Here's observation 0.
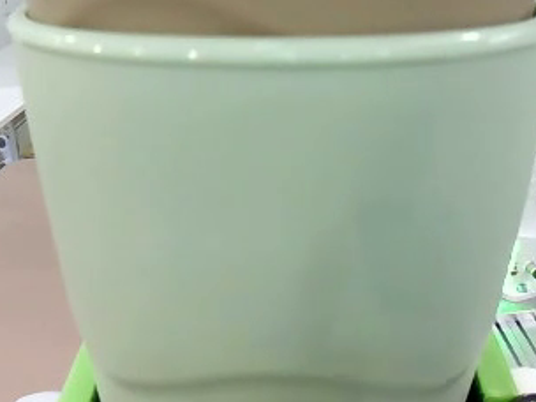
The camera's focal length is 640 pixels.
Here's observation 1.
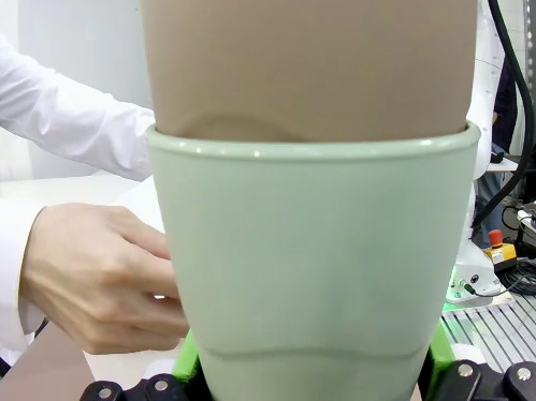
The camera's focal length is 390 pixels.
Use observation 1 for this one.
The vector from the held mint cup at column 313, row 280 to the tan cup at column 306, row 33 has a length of 41 mm.
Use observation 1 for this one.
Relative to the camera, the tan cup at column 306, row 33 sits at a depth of 54 mm.
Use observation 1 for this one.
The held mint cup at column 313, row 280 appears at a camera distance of 67 mm.
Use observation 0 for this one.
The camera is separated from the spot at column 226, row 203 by 67 mm.
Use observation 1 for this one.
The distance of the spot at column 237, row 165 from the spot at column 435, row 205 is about 35 mm.
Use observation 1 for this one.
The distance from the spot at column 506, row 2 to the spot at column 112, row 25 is 3800 mm.
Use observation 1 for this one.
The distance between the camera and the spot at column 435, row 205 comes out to 65 mm.
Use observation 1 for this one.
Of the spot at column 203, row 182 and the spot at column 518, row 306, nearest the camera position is the spot at column 203, row 182.
